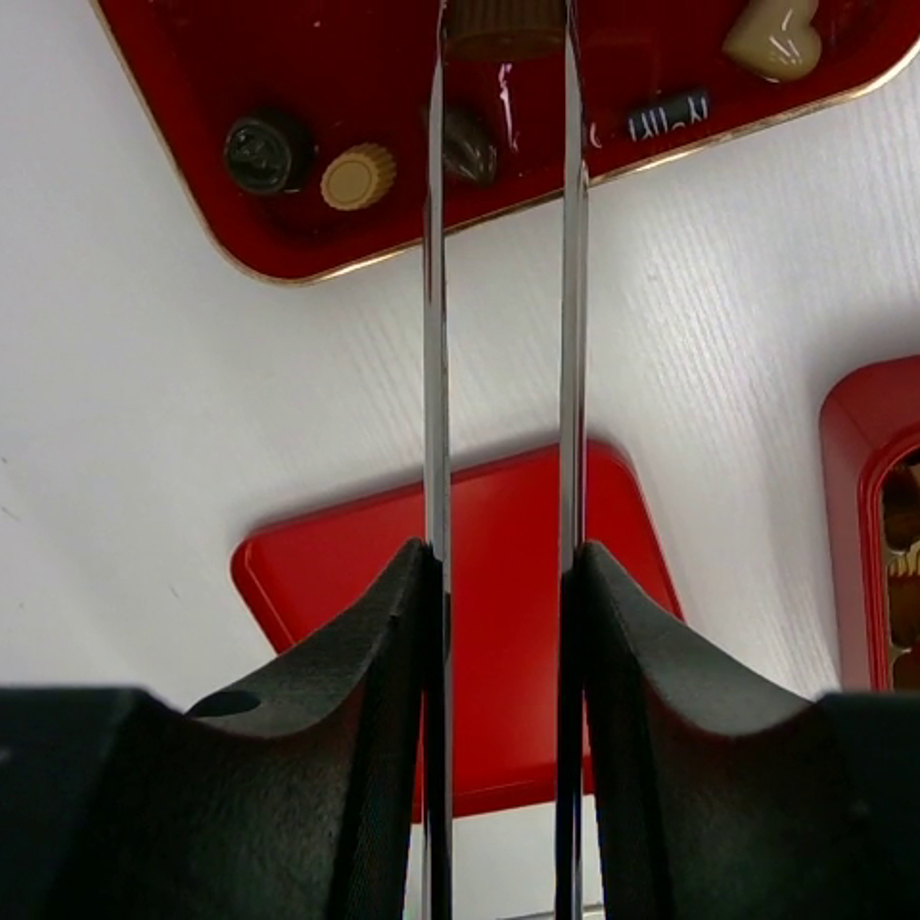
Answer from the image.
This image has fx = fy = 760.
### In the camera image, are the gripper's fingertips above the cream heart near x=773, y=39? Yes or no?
No.

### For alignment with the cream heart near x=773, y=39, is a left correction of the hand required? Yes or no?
No.

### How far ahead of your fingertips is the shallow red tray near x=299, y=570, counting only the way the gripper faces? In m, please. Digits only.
0.100

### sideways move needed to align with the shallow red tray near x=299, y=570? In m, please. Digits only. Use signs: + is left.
0.096

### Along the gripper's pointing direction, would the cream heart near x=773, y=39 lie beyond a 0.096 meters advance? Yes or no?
Yes.

